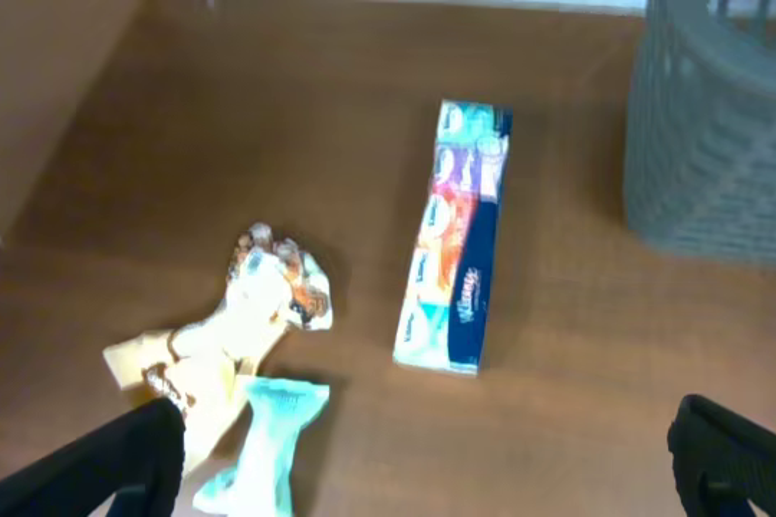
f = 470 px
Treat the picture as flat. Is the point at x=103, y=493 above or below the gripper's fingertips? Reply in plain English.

The point at x=103, y=493 appears below the gripper's fingertips in the picture.

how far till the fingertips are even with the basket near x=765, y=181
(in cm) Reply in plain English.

21.2cm more.

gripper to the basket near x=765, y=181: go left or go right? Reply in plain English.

Right.

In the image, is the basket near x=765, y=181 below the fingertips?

No.

